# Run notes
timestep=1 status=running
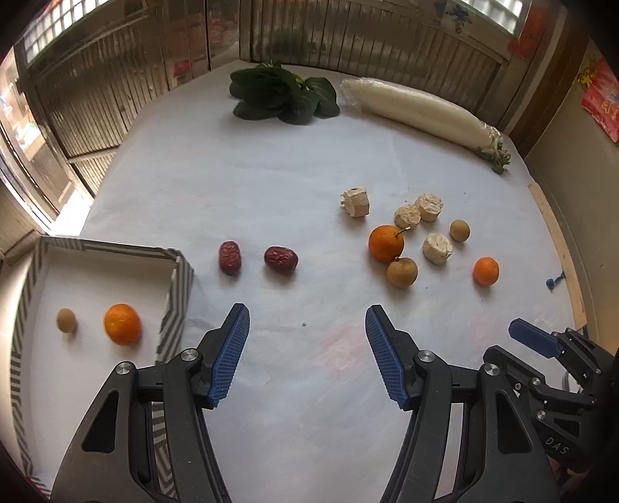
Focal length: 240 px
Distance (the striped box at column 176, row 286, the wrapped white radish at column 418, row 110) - 15.6 inches
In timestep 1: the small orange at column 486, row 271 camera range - 7.7 inches
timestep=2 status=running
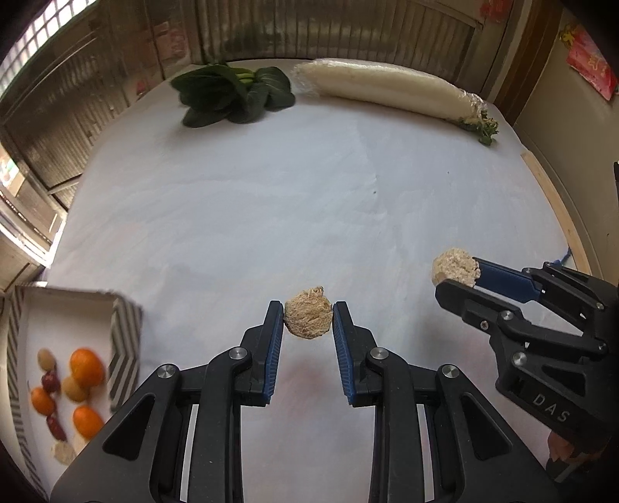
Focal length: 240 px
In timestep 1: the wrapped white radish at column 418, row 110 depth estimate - 11.7 inches
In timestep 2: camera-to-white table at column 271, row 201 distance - 8.1 inches
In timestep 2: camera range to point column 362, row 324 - 6.4 inches
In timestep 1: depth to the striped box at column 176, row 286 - 6.0 inches
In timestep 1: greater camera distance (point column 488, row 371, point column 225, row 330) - point column 225, row 330
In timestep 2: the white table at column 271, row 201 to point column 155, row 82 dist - 19.2 inches
